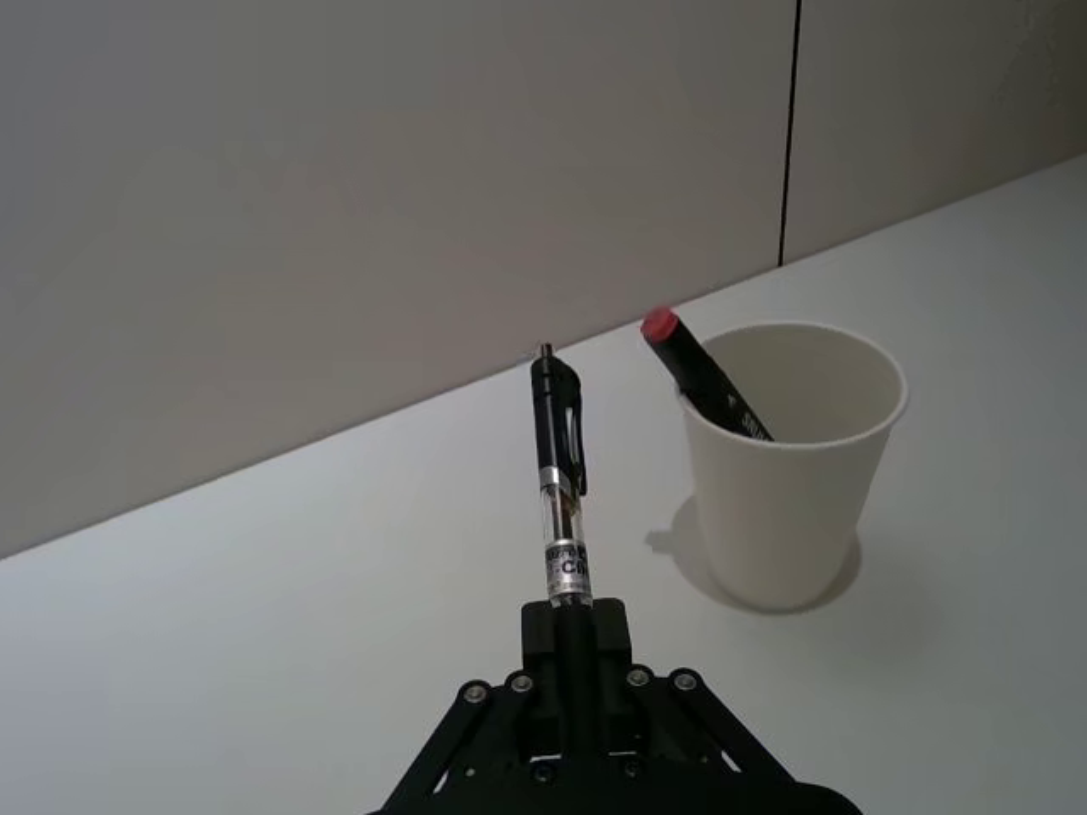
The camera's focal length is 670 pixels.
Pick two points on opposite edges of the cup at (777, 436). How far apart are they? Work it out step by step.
Actual span ≈ 12.5 cm
Edge pixels: (720, 583), (821, 325)
Span in pixels = √((821 - 720)² + (583 - 325)²) = 277 px
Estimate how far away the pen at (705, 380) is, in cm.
25.5
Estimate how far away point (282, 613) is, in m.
0.337
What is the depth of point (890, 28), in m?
0.503
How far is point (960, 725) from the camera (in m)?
0.257
